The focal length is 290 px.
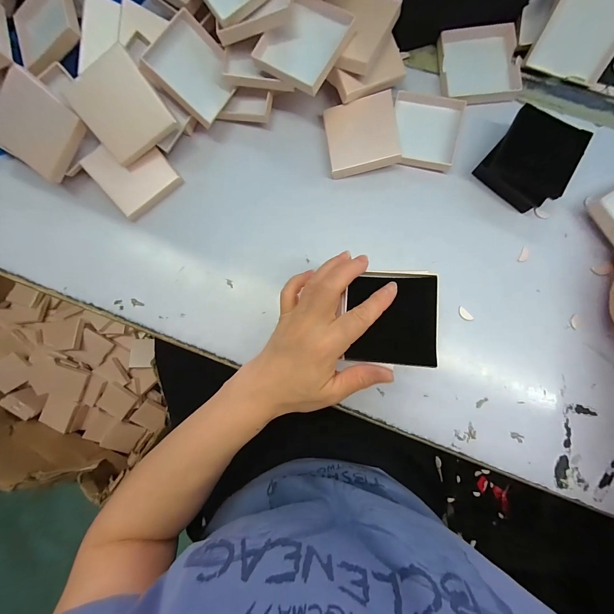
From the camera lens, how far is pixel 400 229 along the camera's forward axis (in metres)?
0.324

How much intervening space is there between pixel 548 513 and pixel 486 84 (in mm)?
908

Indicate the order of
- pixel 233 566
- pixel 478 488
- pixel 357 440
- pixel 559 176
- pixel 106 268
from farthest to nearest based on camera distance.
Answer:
pixel 478 488, pixel 357 440, pixel 106 268, pixel 559 176, pixel 233 566

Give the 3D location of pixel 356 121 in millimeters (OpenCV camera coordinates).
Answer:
(54, -202, 312)

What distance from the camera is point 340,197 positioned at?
1.098 feet

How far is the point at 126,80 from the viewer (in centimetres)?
27.3

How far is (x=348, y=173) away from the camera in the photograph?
1.048ft

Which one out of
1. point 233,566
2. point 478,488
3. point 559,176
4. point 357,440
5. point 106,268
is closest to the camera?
point 233,566

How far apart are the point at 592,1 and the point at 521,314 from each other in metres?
0.319

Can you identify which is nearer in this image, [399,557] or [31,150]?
[399,557]

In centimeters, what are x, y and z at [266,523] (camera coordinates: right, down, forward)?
(-2.9, 15.3, 20.2)

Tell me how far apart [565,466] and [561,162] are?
0.307 m

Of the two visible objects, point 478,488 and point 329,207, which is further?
point 478,488

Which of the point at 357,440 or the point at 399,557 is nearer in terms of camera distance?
the point at 399,557

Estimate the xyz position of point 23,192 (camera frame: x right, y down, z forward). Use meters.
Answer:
(-0.339, -0.137, 0.343)

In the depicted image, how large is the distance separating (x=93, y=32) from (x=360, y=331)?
390 millimetres

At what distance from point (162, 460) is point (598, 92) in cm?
59.2

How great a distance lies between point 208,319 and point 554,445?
0.391m

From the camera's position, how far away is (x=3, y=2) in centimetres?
31.6

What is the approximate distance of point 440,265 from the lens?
31.5cm

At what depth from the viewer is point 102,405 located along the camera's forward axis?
0.758 metres

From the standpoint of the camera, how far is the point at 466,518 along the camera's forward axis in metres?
0.734

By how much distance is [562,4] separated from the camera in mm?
291
